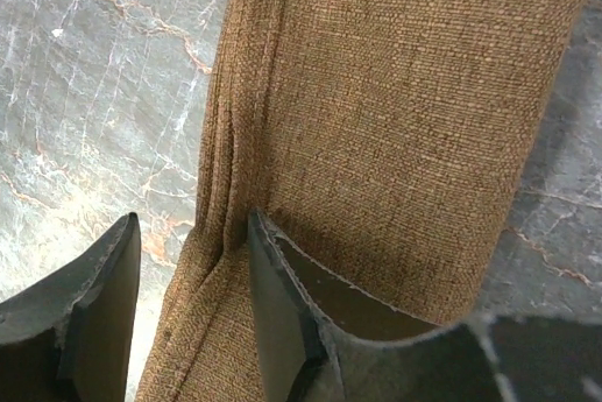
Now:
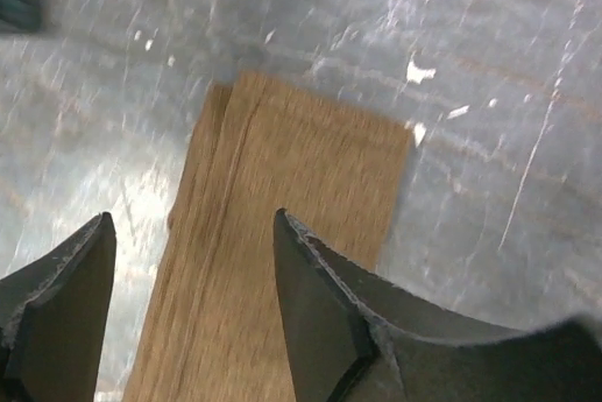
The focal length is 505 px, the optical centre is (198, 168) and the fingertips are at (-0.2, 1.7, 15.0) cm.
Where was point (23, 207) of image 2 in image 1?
[118, 7]
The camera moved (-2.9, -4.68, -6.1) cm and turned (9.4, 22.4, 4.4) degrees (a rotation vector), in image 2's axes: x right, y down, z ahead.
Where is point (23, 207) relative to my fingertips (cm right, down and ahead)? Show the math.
In image 1: (118, 7)
Lens distortion: small
With the camera's turn undone = (118, 7) rotated by (-9.4, -22.4, -4.4) degrees = (-113, 93)
Disparity in x = -113 - 23 = -136 px
Pixels from centre = -113 - 198 = -311 px
Depth = (focal length * move right - pixels from centre * move ahead) / disparity = (505 * (-2.9) - (-311) * (-6.1)) / (-136) = (-1464.5 - 1897.1) / (-136) = -3361.6 / (-136) = 24.7 cm
Right of the camera = (x - centre x) * depth / focal length = (23 - 198) * 24.7 / 505 = -8.6 cm
Down from the camera = (y - centre y) * depth / focal length = (207 - 168) * 24.7 / 505 = 1.9 cm
From the fingertips = (right, down, depth) - fingertips = (-8.6, 1.9, 24.7) - (-0.2, 1.7, 15.0) = (-8.4, 0.2, 9.7) cm
Between the fingers? no
